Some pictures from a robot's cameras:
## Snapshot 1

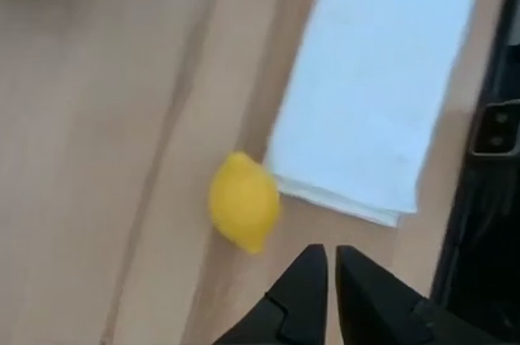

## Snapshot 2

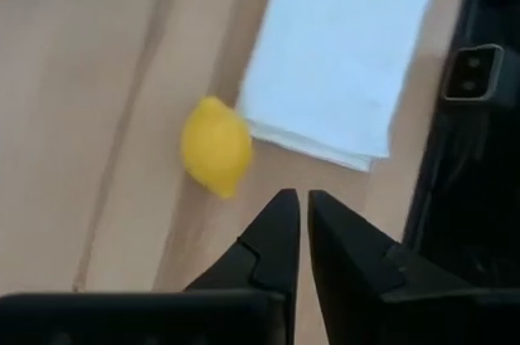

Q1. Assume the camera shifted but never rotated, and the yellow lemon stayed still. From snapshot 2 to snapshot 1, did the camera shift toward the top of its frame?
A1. yes

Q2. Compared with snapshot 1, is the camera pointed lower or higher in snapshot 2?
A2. lower

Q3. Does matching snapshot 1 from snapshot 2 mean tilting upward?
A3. yes

